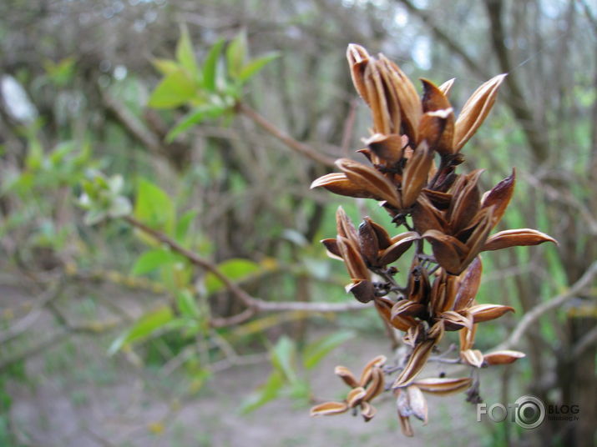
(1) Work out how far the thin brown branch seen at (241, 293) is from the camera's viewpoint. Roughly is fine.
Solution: around 203 mm
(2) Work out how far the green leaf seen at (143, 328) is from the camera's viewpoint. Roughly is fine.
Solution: around 219 mm
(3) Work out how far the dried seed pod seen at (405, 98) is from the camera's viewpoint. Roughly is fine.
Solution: around 108 mm
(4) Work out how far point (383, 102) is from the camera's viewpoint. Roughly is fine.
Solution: around 107 mm
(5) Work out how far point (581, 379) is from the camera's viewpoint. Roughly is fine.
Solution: around 296 mm
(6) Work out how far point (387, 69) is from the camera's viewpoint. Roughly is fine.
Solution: around 108 mm
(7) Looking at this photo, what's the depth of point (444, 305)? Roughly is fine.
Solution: around 113 mm
